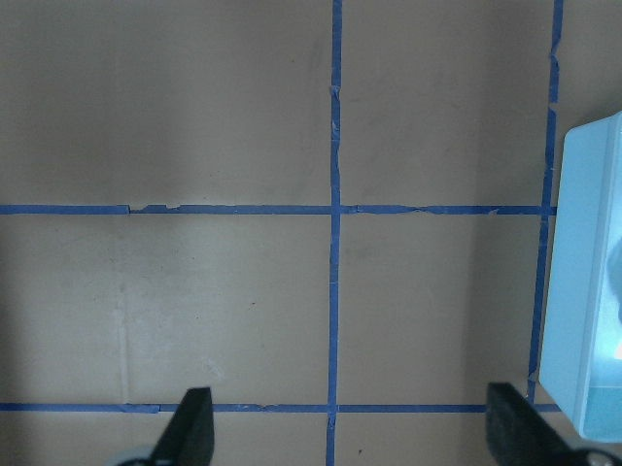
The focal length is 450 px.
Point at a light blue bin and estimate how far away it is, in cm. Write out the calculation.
Pixel: (581, 349)
Opposite edges: (580, 126), (580, 434)
Span in the image = 434 - 126 = 308 px
Actual span ~ 30.7 cm
Distance from the camera = focal length * actual span / span in the image = 450 * 30.7 / 308 = 44.9 cm
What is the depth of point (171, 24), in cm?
48.0
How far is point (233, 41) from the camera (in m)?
0.483
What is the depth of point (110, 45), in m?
0.482
